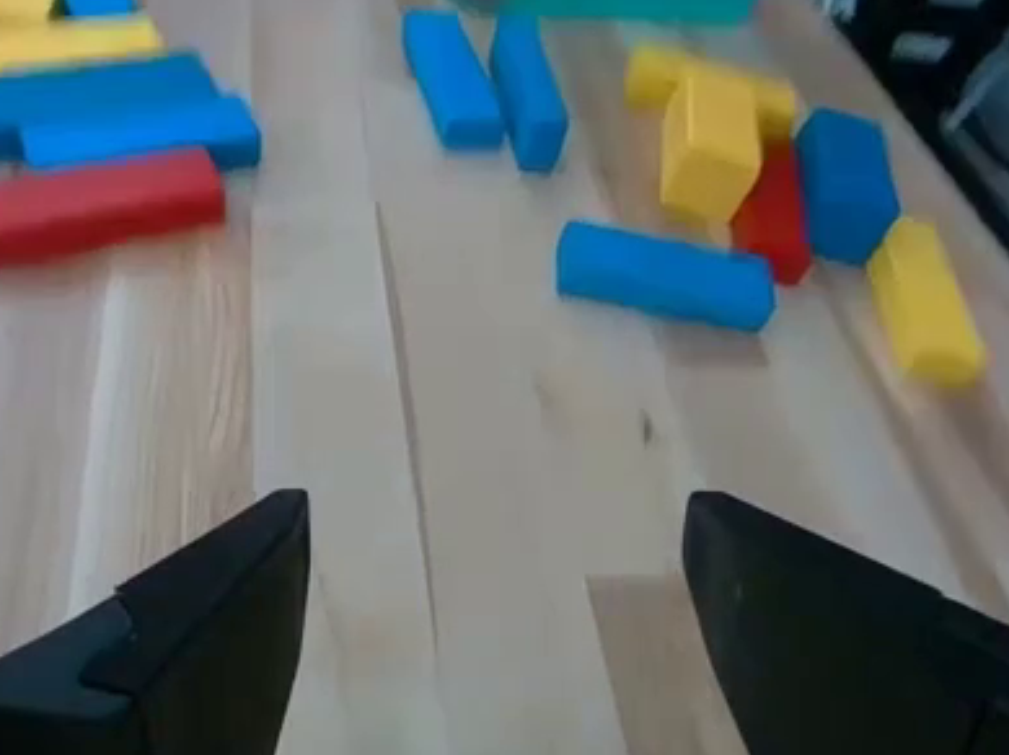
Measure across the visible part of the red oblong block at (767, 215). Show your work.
Actual size ≈ 2.7 cm
Endpoints: (732, 220), (804, 210)
Size in pixels = √((804 − 732)² + (220 − 210)²) = 73 px
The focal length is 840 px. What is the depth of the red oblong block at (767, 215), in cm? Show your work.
Depth = focal length × actual size / size in pixels = 840 × 2.7 / 73 = 31.1 cm
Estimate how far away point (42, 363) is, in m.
0.24
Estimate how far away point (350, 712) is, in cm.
19.4
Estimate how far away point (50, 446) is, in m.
0.22
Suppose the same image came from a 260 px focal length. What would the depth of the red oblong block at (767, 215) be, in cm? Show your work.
Depth = focal length × actual size / size in pixels = 260 × 2.7 / 73 = 9.6 cm
